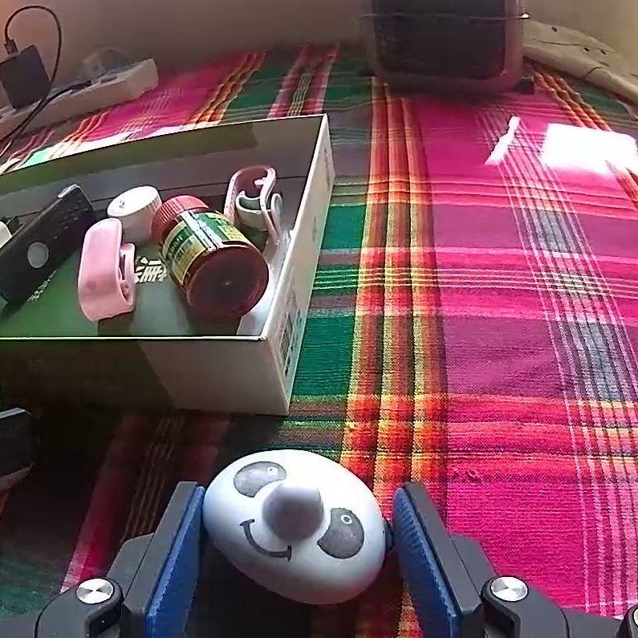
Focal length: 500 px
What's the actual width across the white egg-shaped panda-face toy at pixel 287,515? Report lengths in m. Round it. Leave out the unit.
0.04

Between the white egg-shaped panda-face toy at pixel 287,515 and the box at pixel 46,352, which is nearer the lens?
white egg-shaped panda-face toy

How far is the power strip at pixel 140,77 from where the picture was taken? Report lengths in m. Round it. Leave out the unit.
0.42

